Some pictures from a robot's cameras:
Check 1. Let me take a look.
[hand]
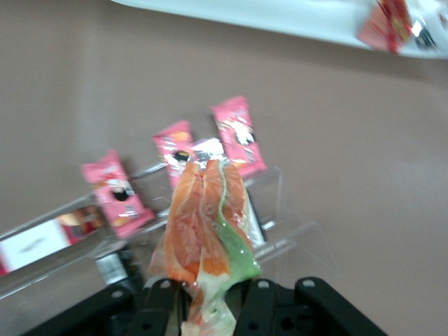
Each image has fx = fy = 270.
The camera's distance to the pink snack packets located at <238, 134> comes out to 42.0cm.
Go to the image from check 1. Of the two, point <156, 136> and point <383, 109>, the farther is point <383, 109>.
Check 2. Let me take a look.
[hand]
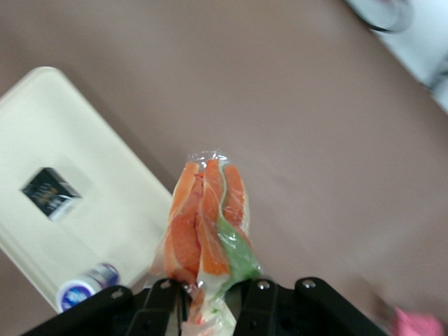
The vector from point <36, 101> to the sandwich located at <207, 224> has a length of 47.9cm.
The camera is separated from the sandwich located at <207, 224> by 13.2cm.
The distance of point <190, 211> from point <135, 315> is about 6.6cm.
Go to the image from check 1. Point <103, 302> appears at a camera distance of 9.7cm.
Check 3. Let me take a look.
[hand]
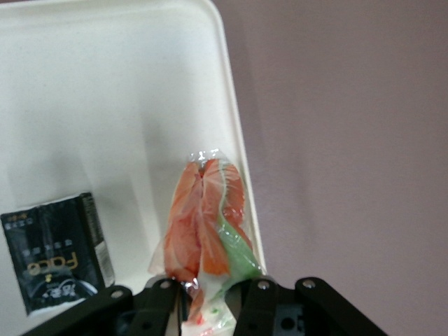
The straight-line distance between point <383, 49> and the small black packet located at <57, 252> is 30.0cm.
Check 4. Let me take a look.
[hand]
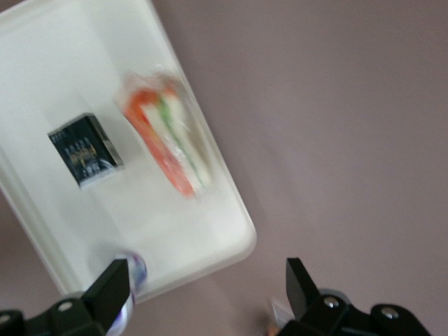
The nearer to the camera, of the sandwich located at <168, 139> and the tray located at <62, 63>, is the sandwich.
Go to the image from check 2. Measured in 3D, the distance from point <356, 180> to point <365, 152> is 5.0cm.
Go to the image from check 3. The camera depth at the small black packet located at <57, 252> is 17.7cm.
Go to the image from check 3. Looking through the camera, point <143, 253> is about 21.2cm away.
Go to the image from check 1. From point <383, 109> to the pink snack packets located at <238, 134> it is 30.9cm.
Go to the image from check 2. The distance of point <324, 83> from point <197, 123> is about 22.8cm.
